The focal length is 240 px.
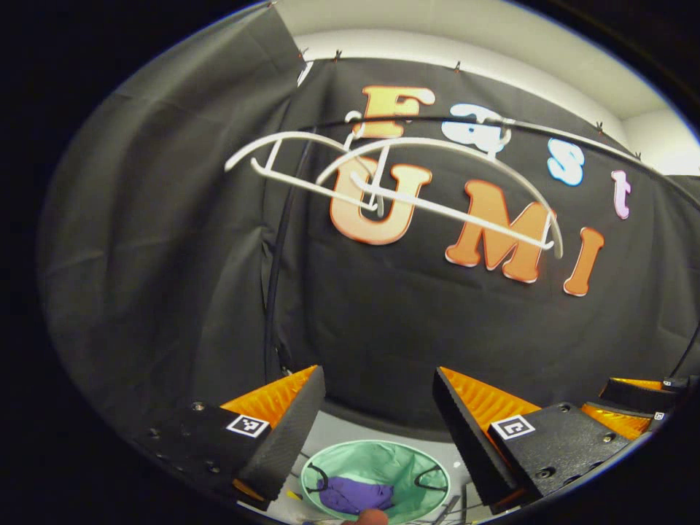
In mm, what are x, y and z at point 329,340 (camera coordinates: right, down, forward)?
(-90, 351, 885)

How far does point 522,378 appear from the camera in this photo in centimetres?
64.3

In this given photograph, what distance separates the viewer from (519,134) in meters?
0.589

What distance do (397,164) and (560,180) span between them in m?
0.633

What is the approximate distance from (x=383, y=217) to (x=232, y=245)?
1.636ft

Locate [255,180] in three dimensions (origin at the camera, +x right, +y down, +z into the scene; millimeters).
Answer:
(-341, -324, 729)

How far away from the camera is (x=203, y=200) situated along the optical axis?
523 mm

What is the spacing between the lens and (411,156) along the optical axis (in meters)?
0.663

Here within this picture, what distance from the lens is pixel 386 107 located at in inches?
25.64

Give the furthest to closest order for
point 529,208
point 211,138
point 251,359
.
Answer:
point 251,359 > point 529,208 > point 211,138

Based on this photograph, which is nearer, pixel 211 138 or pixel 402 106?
pixel 211 138

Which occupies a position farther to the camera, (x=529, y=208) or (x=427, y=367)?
(x=427, y=367)

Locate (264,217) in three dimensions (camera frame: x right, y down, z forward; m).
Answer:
(-0.316, -0.183, 0.797)

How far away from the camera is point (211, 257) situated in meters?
0.596

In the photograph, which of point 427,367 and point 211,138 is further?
point 427,367

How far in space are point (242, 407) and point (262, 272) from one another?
78.8 cm

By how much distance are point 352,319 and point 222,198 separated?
25.53 inches

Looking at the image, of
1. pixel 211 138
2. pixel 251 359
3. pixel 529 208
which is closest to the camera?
pixel 211 138

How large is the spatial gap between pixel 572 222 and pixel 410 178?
0.635 m

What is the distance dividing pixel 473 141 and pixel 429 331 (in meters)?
0.774

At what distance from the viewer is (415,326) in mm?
768

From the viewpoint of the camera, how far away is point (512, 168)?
63.0cm

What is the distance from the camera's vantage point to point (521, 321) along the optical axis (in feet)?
2.151
